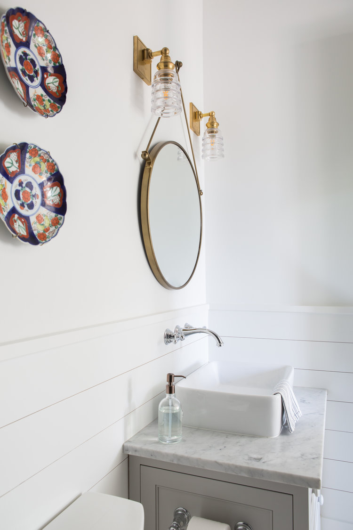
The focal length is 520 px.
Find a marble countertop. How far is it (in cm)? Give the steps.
Position in the image: (249, 450)
Endpoints: (124, 452), (322, 444)
Size in pixels = √((322 − 124)² + (452 − 444)²) = 198 px
Physical size ≈ 50.6 cm
Distance = focal length × physical size / size in pixels = 520 × 50.6 / 198 = 132.9 cm
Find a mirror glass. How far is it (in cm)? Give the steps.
Position in the image: (171, 215)
Endpoints: (167, 141), (174, 288)
Size in pixels = √((174 − 167)² + (288 − 141)²) = 147 px
Physical size ≈ 48.0 cm
Distance = focal length × physical size / size in pixels = 520 × 48.0 / 147 = 169.8 cm
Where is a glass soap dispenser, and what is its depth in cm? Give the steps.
Position in the image: (170, 414)
Endpoints: (169, 443), (171, 373)
Size in pixels = √((171 − 169)² + (443 − 373)²) = 70 px
Physical size ≈ 18.5 cm
Distance = focal length × physical size / size in pixels = 520 × 18.5 / 70 = 137.4 cm
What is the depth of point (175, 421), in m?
1.376
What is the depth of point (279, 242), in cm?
200.8
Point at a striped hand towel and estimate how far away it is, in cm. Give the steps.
Position in the image: (288, 404)
Endpoints: (282, 379), (293, 429)
Size in pixels = √((293 − 282)² + (429 − 379)²) = 51 px
Physical size ≈ 14.7 cm
Distance = focal length × physical size / size in pixels = 520 × 14.7 / 51 = 149.9 cm
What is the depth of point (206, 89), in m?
2.150
